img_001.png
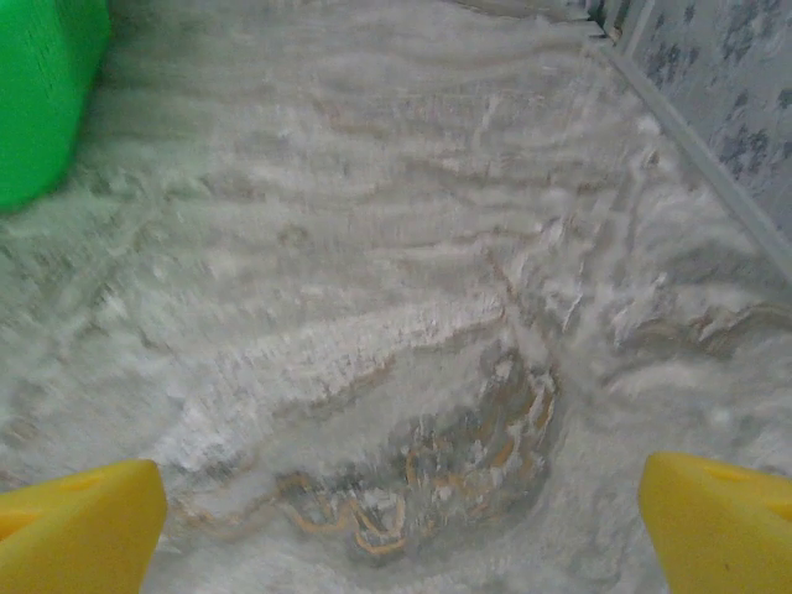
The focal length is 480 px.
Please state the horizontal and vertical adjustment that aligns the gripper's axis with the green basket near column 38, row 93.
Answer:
Left: 0.170 m; up: 0.063 m.
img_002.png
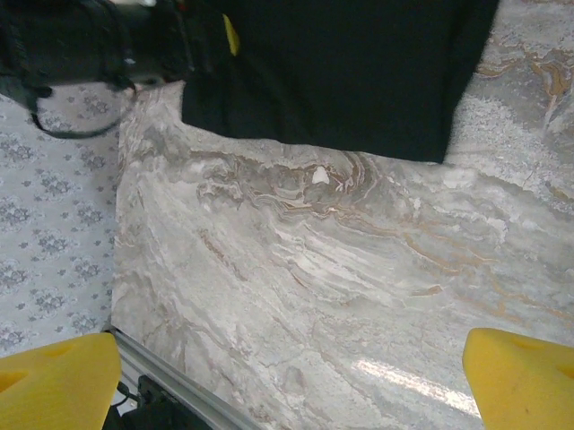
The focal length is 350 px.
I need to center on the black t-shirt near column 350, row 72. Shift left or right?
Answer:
Right.
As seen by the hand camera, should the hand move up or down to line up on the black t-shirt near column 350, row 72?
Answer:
Up.
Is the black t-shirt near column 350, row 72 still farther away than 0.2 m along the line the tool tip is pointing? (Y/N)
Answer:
Y.
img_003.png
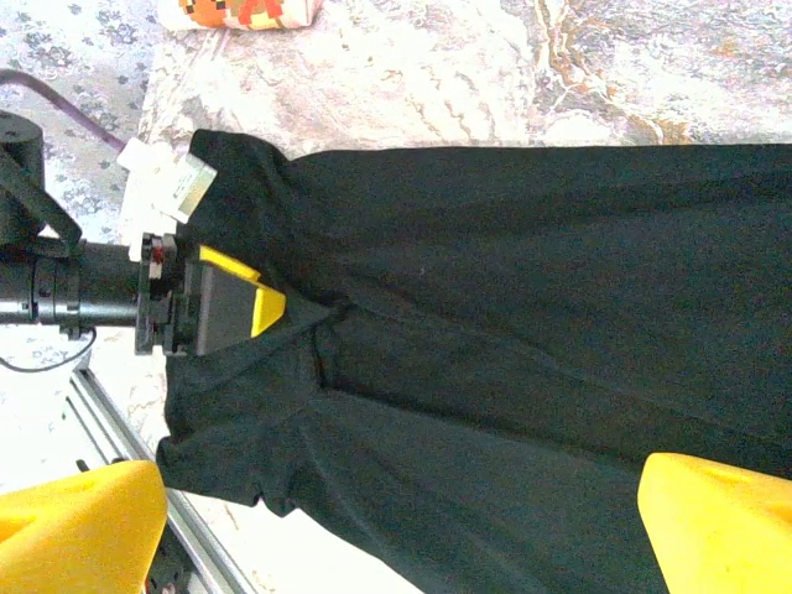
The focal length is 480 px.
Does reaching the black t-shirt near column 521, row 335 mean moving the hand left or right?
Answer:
Right.
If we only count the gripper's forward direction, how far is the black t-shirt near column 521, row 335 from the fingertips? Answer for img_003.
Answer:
~0.157 m.
